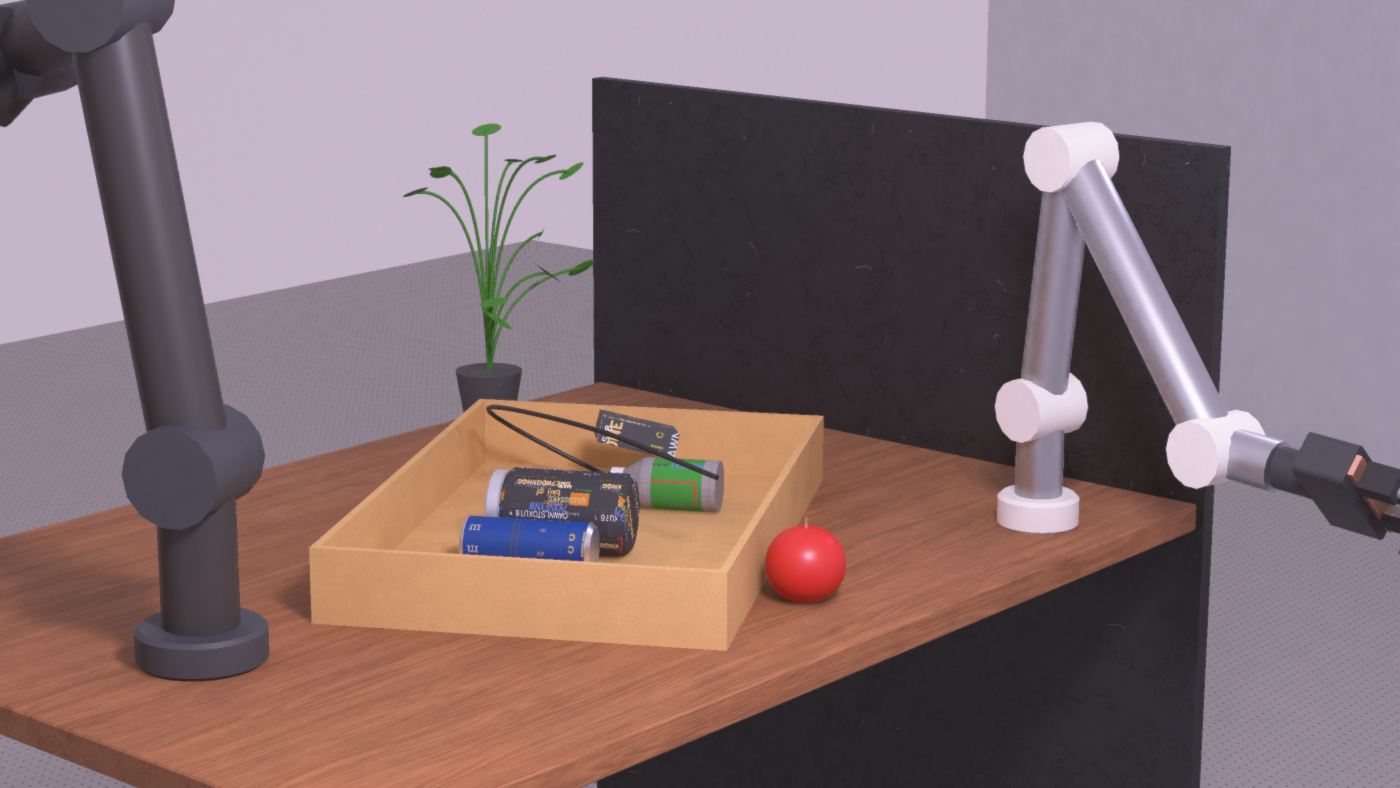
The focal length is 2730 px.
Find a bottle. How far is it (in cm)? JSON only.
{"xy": [677, 484], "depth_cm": 292.1}
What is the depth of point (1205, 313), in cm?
294.0
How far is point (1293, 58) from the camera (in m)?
6.282
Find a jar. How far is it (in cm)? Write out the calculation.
Position in the image: (570, 501)
Endpoints: (485, 506), (638, 515)
Apparent span = √((638 - 485)² + (515 - 506)²) = 153 px
Physical span ≈ 15.6 cm
Depth = focal length × physical span / apparent span = 2730 × 15.6 / 153 = 278.4 cm
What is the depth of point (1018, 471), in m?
2.888
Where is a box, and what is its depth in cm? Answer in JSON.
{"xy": [638, 432], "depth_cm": 295.2}
